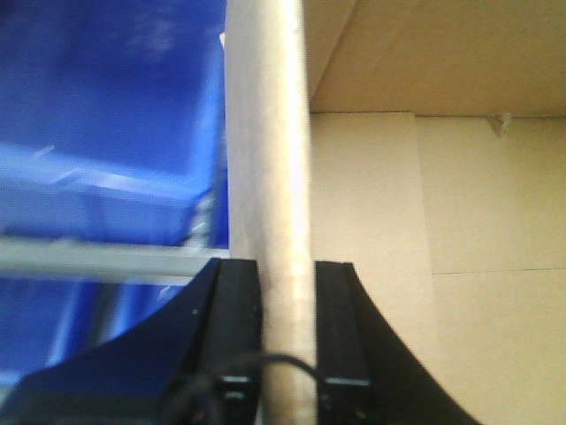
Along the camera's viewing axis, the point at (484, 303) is 0.325 m out.
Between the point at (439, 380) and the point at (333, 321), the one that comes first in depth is the point at (333, 321).
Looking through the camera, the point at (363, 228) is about 0.322 m away.
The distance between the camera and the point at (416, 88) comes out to 0.315 m.
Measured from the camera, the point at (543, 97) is 0.341 m away.
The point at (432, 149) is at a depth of 0.352 m.
